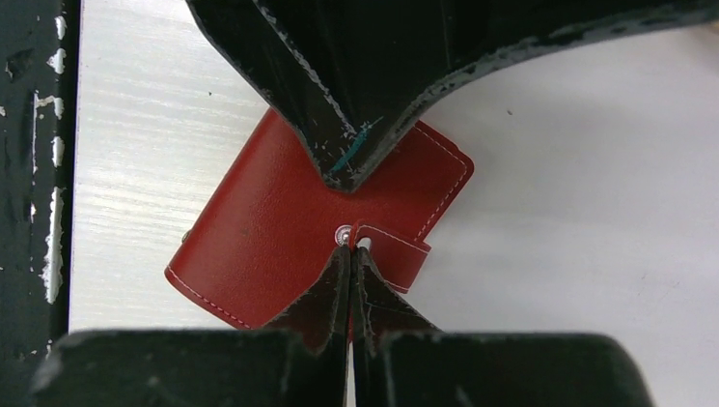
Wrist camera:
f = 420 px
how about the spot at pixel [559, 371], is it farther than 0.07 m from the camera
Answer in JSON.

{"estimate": false}

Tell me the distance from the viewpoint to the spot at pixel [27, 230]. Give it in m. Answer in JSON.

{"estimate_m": 0.162}

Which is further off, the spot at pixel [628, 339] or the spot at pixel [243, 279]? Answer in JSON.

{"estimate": "spot at pixel [628, 339]"}

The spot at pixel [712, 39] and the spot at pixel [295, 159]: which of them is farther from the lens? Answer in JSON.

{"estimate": "spot at pixel [712, 39]"}

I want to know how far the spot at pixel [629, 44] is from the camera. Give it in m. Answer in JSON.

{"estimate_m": 0.176}

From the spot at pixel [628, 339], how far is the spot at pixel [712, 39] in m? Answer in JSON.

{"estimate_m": 0.137}

